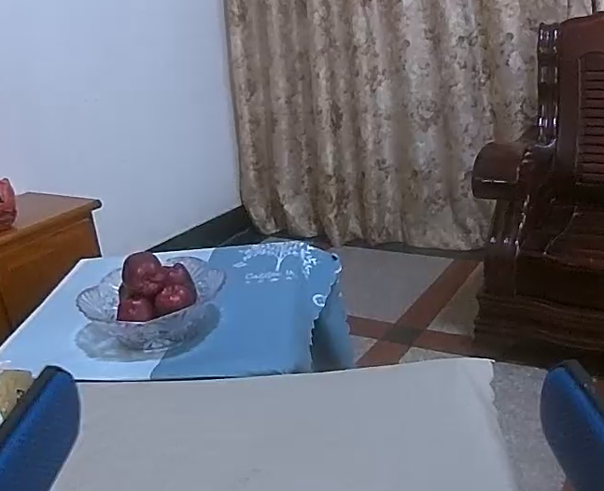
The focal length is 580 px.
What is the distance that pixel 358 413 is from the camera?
2.405 feet

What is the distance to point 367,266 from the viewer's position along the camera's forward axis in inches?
97.55

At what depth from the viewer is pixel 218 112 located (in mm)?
2824

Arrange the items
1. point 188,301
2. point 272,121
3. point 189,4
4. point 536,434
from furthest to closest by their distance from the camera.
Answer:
point 272,121
point 189,4
point 536,434
point 188,301

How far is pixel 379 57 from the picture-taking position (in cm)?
240.1

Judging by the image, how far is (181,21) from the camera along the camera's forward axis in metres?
2.522

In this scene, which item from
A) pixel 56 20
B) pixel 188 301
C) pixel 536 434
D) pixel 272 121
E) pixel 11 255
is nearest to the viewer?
pixel 188 301

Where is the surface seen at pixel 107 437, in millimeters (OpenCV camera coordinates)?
(-267, 268, 730)

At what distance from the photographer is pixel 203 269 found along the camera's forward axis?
106.6 cm

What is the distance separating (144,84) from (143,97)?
5.9 cm

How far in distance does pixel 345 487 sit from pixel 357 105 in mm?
2135

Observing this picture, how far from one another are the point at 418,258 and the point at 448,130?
0.575 metres

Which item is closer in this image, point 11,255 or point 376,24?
point 11,255

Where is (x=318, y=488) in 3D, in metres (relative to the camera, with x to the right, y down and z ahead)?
(0.018, 0.276, 0.609)

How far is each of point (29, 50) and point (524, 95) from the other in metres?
1.915

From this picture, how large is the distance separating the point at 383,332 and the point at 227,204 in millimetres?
1332

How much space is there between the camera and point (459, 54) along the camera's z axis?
221.9cm

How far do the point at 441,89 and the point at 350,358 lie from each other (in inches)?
52.77

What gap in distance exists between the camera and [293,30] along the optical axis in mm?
2566

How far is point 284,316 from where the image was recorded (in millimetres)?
1023

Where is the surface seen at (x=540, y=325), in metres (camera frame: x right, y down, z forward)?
(0.666, 0.231, 1.500)

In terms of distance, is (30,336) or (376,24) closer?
(30,336)

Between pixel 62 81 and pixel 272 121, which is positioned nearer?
pixel 62 81
